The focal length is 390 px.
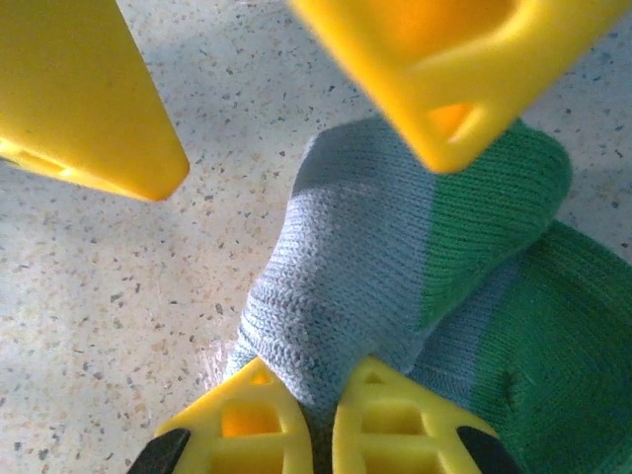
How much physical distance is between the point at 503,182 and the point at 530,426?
0.206ft

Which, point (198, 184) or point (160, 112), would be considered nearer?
point (160, 112)

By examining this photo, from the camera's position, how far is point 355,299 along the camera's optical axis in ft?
0.257

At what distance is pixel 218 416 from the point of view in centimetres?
6.7

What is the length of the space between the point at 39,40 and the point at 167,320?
9.5cm

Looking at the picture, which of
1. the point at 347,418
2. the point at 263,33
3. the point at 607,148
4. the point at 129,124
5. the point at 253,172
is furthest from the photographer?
the point at 263,33

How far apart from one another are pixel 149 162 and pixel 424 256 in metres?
0.072

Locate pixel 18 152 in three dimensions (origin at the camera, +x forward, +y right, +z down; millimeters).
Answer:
(83, -65, -19)

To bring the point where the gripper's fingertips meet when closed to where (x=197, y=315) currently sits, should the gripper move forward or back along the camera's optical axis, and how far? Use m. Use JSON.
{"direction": "forward", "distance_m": 0.046}

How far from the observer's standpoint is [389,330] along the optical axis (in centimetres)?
8.2

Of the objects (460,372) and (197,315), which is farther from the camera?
(197,315)

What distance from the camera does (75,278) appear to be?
0.162m

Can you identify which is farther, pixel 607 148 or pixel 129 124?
pixel 607 148

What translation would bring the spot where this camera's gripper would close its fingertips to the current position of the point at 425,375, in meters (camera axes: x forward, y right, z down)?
(0.015, 0.029, 0.003)

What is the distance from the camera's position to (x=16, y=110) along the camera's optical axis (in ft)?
0.250

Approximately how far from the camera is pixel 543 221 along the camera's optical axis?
8.9 cm

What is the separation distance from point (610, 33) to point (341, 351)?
151 mm

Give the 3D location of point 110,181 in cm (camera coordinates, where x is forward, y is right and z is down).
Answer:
(9.2, -5.0, -1.4)

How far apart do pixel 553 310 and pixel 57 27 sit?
0.136m

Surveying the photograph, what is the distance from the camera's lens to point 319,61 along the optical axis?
170 millimetres

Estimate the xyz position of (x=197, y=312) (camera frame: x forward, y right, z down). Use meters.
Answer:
(0.140, -0.044, 0.026)

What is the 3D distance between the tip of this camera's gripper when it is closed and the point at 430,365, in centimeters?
3.4

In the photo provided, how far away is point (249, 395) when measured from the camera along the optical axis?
74 mm

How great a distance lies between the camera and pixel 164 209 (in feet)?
0.534

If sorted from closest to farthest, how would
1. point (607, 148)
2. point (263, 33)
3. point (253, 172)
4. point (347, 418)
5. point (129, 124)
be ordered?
point (347, 418) → point (129, 124) → point (607, 148) → point (253, 172) → point (263, 33)

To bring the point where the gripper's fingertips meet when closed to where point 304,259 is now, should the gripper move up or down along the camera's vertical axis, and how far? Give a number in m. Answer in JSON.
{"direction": "up", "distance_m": 0.031}

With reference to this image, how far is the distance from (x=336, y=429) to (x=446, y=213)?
0.049m
